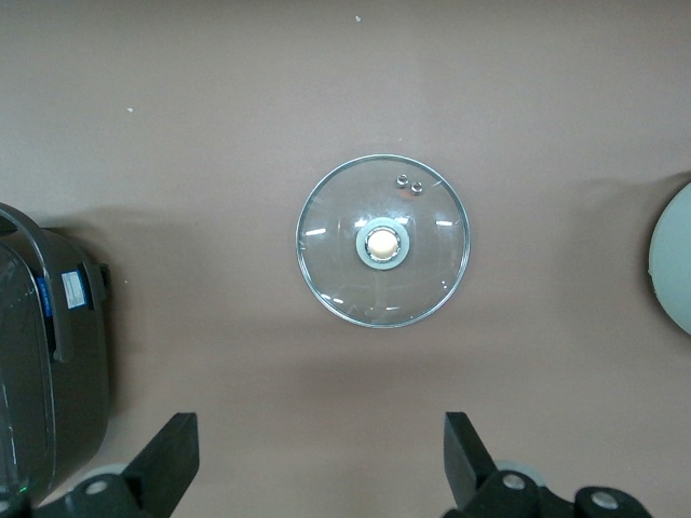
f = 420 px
Q: Going 20 inches along the direction the fingers point: short of the big black cooker at (43, 357) still?
A: no
Q: How far is the big black cooker at (43, 357) laterally from where the fingertips are? Give it in inches. Reply in plain English.
A: The side-to-side move that centers the gripper on the big black cooker at (43, 357) is 13.0 inches left.
